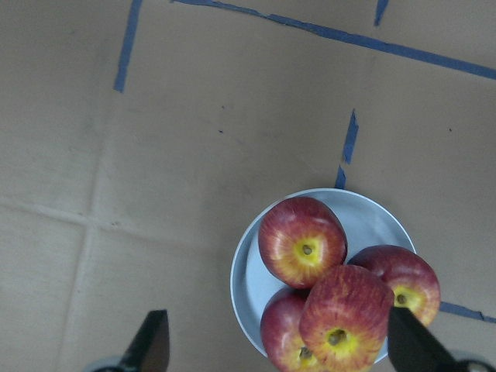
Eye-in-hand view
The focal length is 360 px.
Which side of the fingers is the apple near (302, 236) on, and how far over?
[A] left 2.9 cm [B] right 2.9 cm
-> B
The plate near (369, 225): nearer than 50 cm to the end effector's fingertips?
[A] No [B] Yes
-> B
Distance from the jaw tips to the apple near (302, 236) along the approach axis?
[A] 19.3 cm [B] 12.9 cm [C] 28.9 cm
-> B
